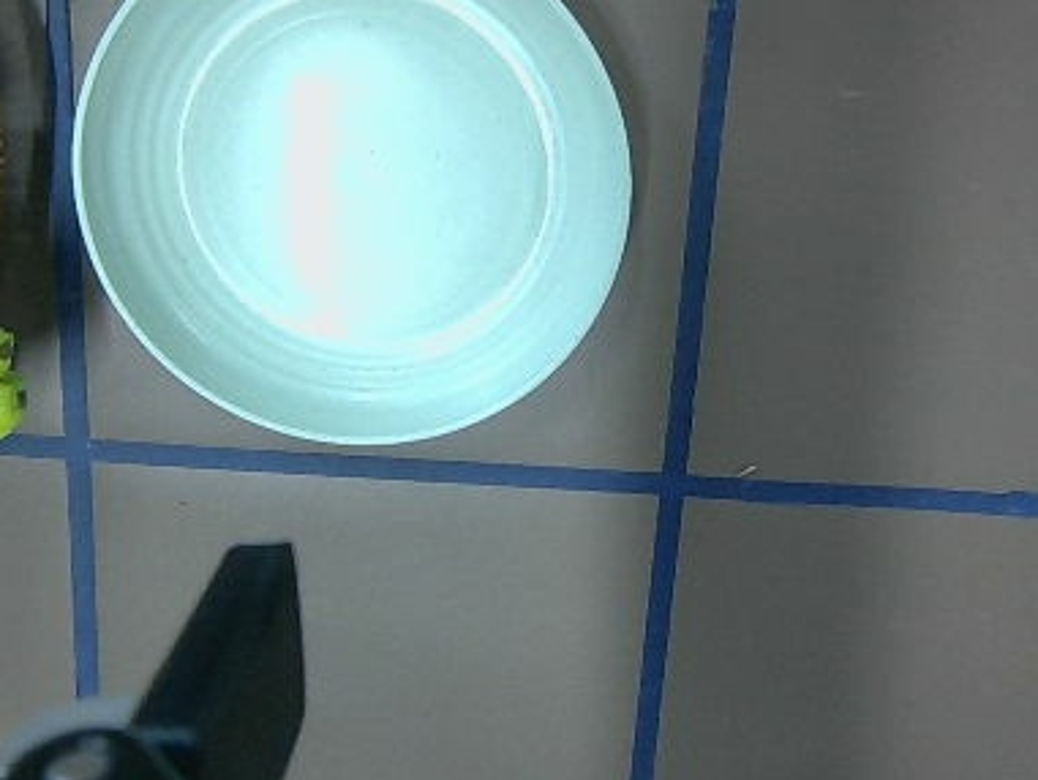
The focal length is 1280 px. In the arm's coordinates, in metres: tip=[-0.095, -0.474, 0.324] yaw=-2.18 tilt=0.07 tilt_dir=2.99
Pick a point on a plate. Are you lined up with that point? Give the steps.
Plate: pixel (352, 165)
Spot straight below the gripper: (612, 134)
Error right in the image ≈ -0.094 m
Error up in the image ≈ -0.012 m
Image right, in the arm's axes = (cos(yaw), sin(yaw)) = (cos(-2.18), sin(-2.18)) = (-0.572, -0.820)
Image up, in the arm's axes = (-sin(yaw), cos(yaw)) = (0.820, -0.572)
Move = error right × image right + error up × image up = -0.094 × (-0.572, -0.820) + (-0.012) × (0.820, -0.572) = (0.044, 0.084) m
New position = tip + move = (-0.095, -0.474) + (0.044, 0.084) = (-0.051, -0.390) m
Length of the move = √(0.044² + 0.084²) = 0.095 m
Lined up (within 0.02 m)? 0.095 ≥ 0.02, so no
